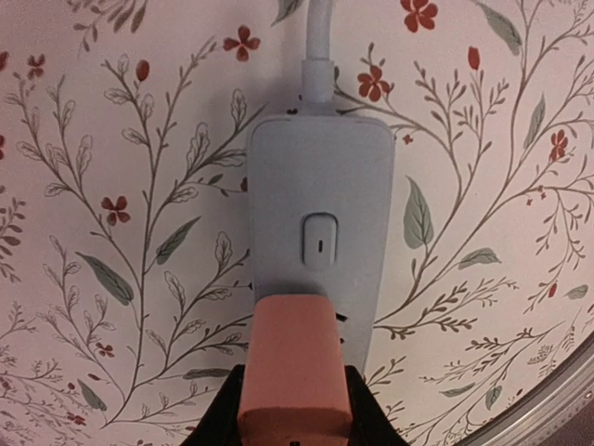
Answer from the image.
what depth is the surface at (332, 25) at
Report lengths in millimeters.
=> 99 millimeters
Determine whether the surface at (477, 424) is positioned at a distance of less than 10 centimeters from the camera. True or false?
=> False
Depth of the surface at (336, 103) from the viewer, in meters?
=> 0.109 meters
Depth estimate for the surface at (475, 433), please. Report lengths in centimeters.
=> 20.5 centimeters
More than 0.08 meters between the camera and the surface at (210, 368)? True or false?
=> True
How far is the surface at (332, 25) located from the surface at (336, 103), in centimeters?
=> 2.9 centimeters
